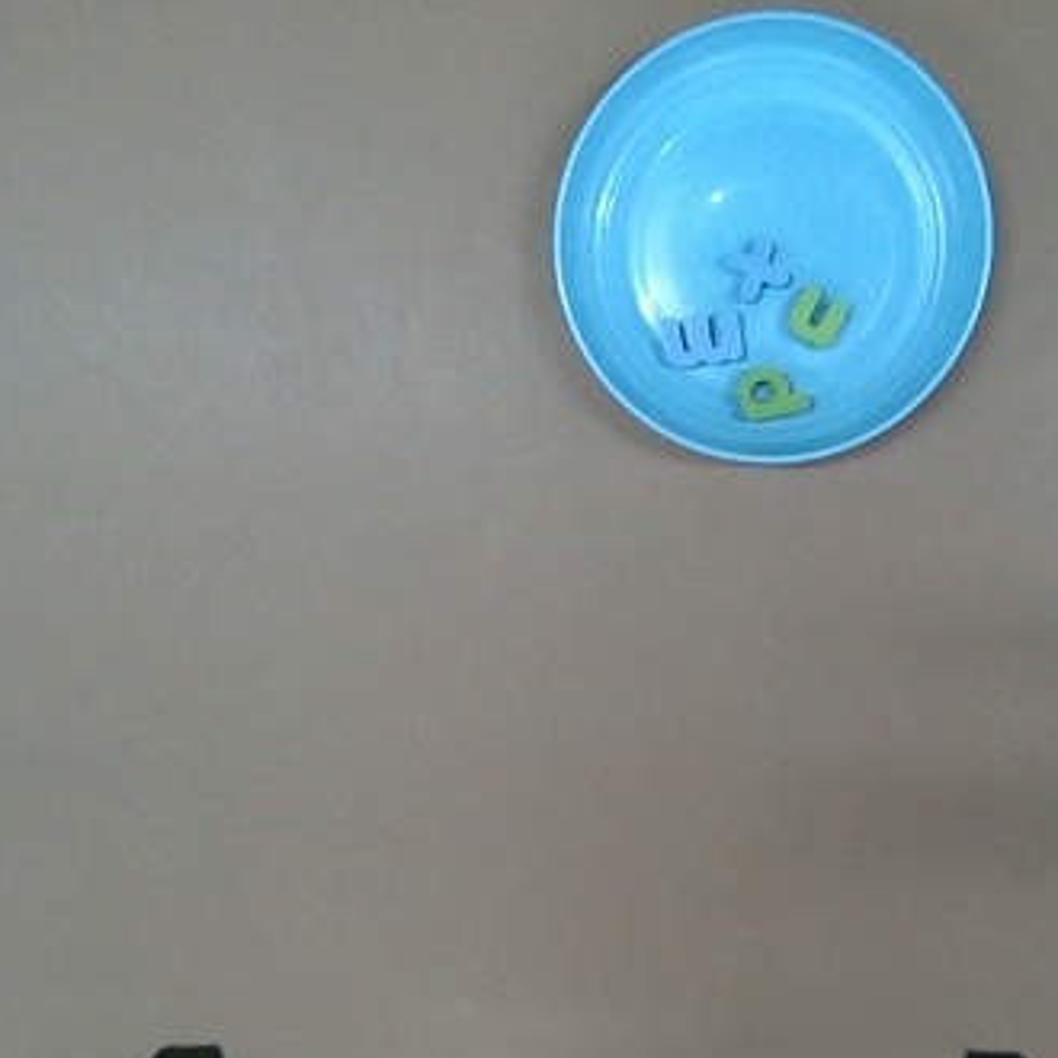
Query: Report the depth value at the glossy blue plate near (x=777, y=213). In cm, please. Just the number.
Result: 58.1
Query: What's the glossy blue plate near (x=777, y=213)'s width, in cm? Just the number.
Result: 19.8
